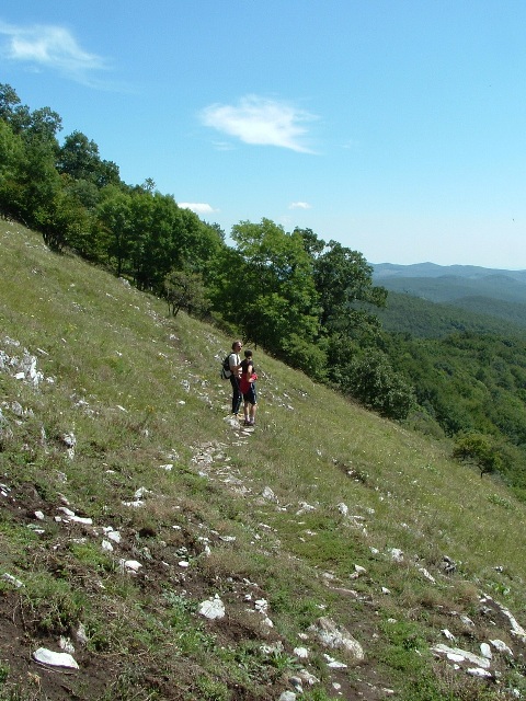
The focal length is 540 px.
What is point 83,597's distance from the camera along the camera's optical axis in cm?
503

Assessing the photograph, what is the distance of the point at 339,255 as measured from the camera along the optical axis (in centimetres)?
5197

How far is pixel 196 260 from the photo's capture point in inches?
2023

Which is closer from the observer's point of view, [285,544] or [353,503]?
[285,544]

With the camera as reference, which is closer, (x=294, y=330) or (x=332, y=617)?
(x=332, y=617)

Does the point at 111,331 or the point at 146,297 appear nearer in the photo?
the point at 111,331

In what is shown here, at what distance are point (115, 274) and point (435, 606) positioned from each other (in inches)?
1881

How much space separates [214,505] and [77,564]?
3.51 meters

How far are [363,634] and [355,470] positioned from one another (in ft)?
29.2

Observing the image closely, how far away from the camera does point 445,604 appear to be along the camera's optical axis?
7.89 m

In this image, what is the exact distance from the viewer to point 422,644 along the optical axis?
6492 millimetres

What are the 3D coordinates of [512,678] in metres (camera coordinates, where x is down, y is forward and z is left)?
(3.85, 6.29, -2.92)

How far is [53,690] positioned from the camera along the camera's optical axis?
4.01 m

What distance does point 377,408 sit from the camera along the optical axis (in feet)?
148

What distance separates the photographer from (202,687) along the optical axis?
4.55 m

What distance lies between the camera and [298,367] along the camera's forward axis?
4262cm

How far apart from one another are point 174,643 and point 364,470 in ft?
36.9

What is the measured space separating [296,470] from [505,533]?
6.15 m

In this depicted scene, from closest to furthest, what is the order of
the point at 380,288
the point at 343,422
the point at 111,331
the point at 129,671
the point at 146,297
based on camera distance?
1. the point at 129,671
2. the point at 111,331
3. the point at 343,422
4. the point at 146,297
5. the point at 380,288

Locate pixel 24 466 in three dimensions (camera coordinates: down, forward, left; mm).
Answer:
(1593, 7391, 3284)

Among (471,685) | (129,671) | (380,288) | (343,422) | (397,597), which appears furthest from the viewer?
(380,288)

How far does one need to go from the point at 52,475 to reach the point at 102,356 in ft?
25.4

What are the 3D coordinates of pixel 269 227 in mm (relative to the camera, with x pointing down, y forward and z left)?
(-10659, 46375, -521)
